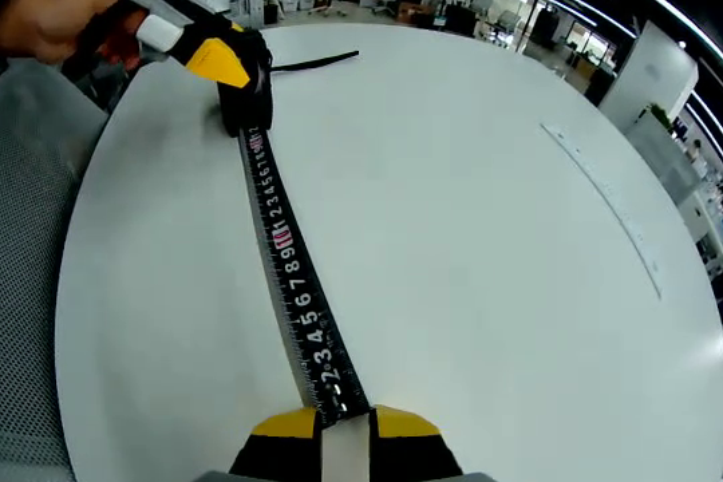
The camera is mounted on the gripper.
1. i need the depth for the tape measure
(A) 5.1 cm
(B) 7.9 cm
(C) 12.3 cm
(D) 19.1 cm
C
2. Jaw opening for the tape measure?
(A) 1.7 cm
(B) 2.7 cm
B
